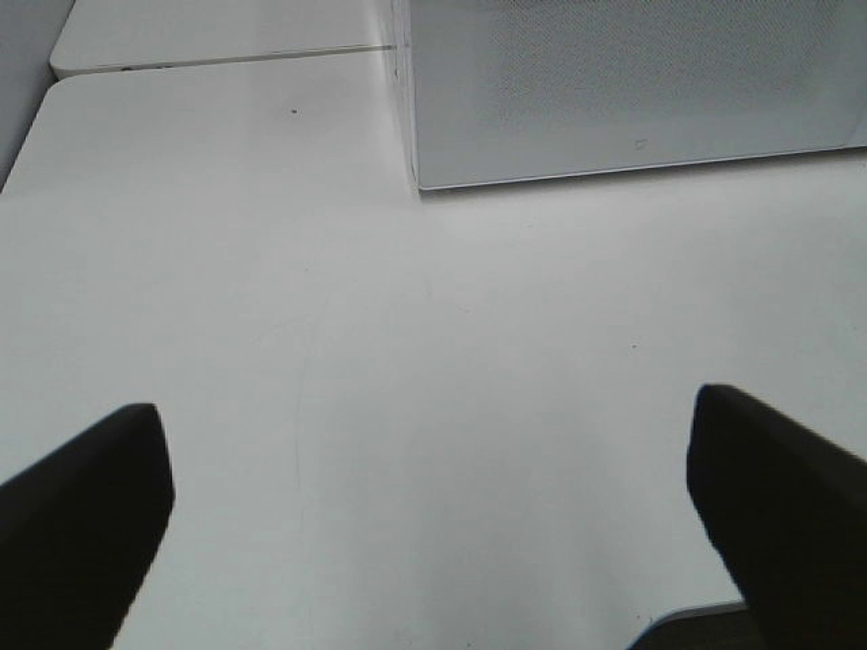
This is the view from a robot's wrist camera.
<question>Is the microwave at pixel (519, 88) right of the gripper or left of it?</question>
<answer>Right, as far as I can tell.</answer>
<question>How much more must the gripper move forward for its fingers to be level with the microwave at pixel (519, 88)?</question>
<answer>About 388 mm, forward only.</answer>
